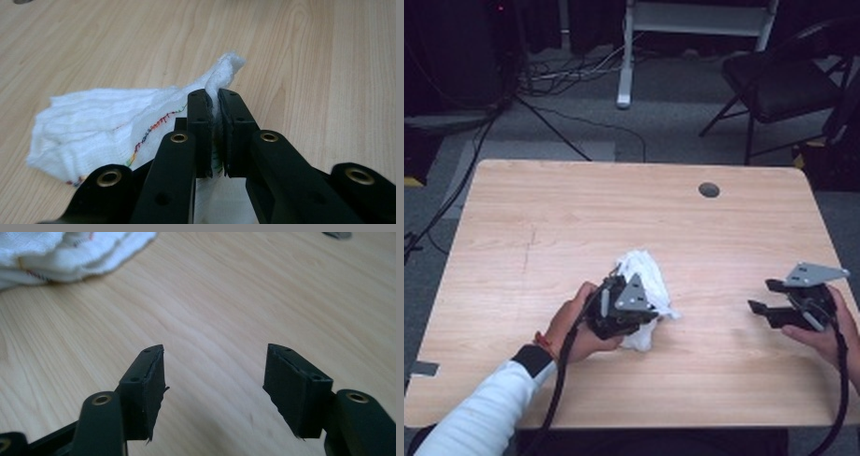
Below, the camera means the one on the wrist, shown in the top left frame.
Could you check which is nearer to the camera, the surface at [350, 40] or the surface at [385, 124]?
surface at [385, 124]
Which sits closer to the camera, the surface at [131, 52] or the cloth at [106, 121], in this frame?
cloth at [106, 121]
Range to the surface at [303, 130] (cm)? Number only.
16.1
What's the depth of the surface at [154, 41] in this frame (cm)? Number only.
23.0
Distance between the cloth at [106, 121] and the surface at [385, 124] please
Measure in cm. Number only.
22.6
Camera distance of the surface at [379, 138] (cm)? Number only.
15.1
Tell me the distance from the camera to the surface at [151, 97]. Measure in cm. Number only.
18.4
